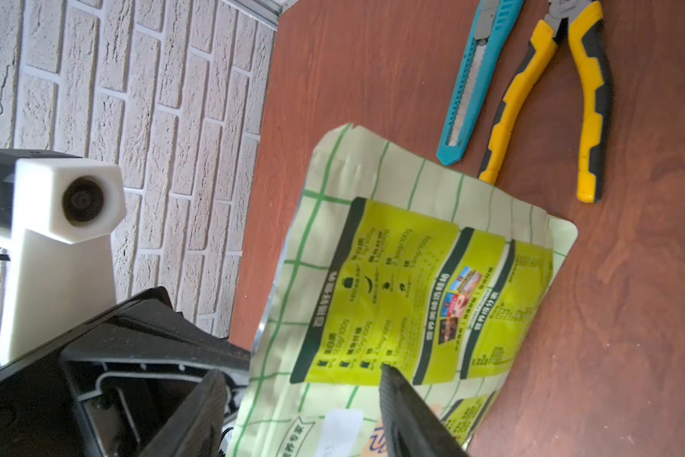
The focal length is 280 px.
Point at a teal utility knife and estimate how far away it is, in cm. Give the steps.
Pixel: (479, 45)
Opposite edges: (462, 61), (493, 74)
Apparent size = sqrt((493 - 462)^2 + (74 - 61)^2) = 34 px
Real size: about 2.9 cm
Depth = focal length * real size / apparent size = 280 * 2.9 / 34 = 23.9 cm
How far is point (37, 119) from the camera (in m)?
0.460
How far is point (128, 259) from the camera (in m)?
0.572
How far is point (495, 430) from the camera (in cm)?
22.2
